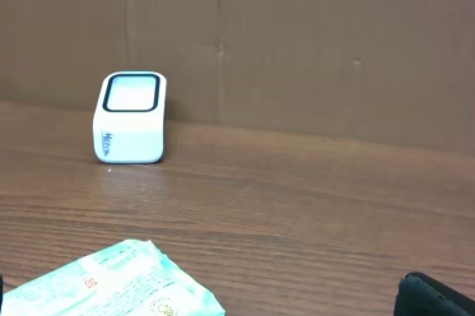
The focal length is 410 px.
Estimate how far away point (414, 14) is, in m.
0.520
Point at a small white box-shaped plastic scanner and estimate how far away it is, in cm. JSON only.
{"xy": [129, 116], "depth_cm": 52.2}
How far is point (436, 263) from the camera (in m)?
0.368
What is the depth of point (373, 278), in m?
0.350
